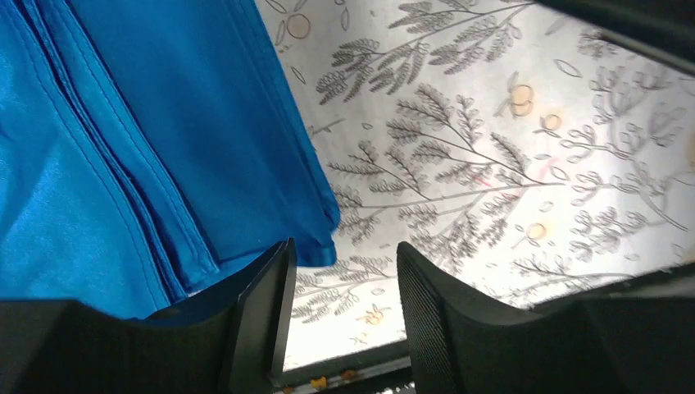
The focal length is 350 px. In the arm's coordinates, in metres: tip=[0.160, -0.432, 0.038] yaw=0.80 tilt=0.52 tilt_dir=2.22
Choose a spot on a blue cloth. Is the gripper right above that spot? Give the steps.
Blue cloth: pixel (162, 176)
Spot straight below the gripper: (340, 222)
Error right in the picture: about -0.080 m
Error up in the picture: about 0.025 m
Picture right, in the arm's axes = (cos(yaw), sin(yaw)) = (cos(0.80), sin(0.80)) = (0.697, 0.717)
Picture up, in the arm's axes = (-sin(yaw), cos(yaw)) = (-0.717, 0.697)
Move = error right * picture right + error up * picture up = -0.080 * (0.697, 0.717) + 0.025 * (-0.717, 0.697) = (-0.074, -0.040) m
Goal = tip + move = (0.160, -0.432) + (-0.074, -0.040) = (0.086, -0.472) m
Distance to move = sqrt((-0.074)^2 + (-0.040)^2) = 0.084 m
Lined up (within 0.02 m)? 0.084 >= 0.02, so no
